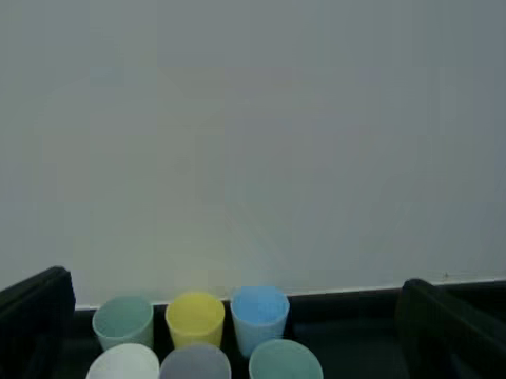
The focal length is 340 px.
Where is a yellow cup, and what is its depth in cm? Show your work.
Pixel: (195, 312)
Edge pixels: (167, 320), (222, 320)
Apparent size = 222 - 167 = 55 px
True size ≈ 7.0 cm
Distance from the camera = focal length * true size / apparent size = 340 * 7.0 / 55 = 43.3 cm
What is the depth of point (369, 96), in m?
0.40
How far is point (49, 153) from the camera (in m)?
0.40
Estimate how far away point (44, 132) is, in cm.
39.1
